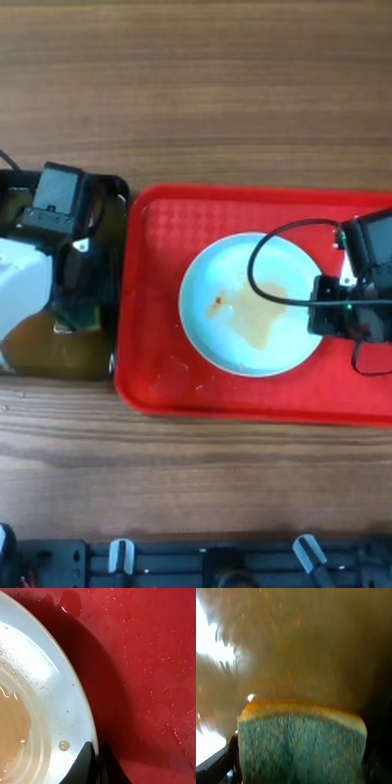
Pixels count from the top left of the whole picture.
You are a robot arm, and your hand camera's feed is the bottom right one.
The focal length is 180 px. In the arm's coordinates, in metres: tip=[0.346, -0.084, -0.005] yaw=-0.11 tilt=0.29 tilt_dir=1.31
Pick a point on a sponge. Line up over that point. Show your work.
Sponge: at (302, 746)
Where the gripper would land: (301, 748)
Offset right in the picture ~ 0.000 m
Offset up in the picture ~ 0.008 m
Picture right, in the arm's axes = (cos(yaw), sin(yaw)) = (cos(-0.11), sin(-0.11)) = (0.994, -0.110)
Picture up, in the arm's axes = (-sin(yaw), cos(yaw)) = (0.110, 0.994)
Move = offset right * picture right + offset up * picture up = 0.000 * (0.994, -0.110) + 0.008 * (0.110, 0.994) = (0.001, 0.008) m
New position = tip + move = (0.346, -0.084) + (0.001, 0.008) = (0.347, -0.076) m
Distance to move = sqrt(0.001**2 + 0.008**2) = 0.008 m
Lined up already (within 0.02 m)? 0.008 < 0.02, so yes
